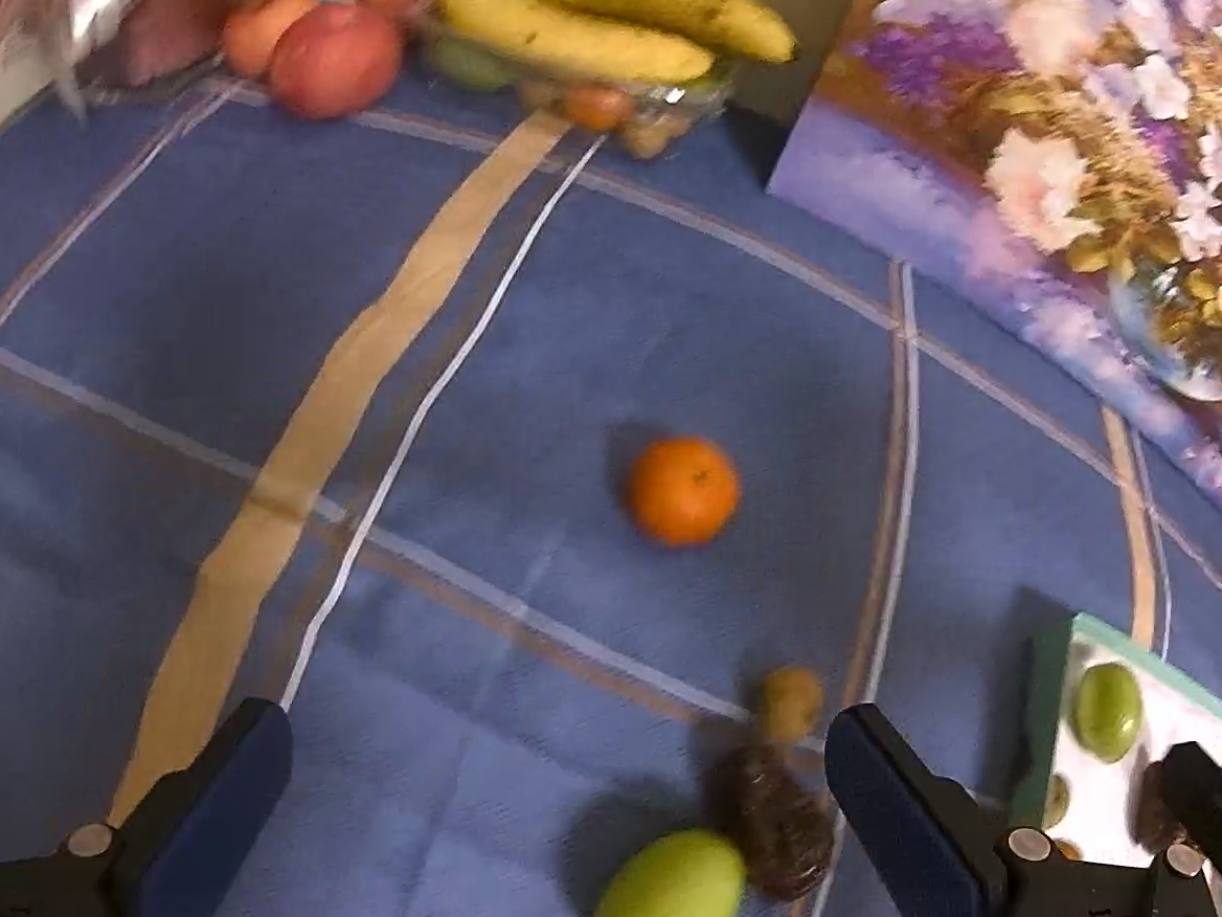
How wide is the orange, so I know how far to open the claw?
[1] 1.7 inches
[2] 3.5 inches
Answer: 1
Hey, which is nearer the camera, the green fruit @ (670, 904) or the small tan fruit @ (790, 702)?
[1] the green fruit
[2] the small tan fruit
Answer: 1
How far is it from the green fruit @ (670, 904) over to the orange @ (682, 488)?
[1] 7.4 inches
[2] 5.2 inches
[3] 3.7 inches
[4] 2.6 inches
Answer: 2
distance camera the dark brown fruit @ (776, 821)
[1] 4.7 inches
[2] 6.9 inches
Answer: 2
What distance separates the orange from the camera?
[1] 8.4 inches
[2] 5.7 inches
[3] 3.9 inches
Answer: 1
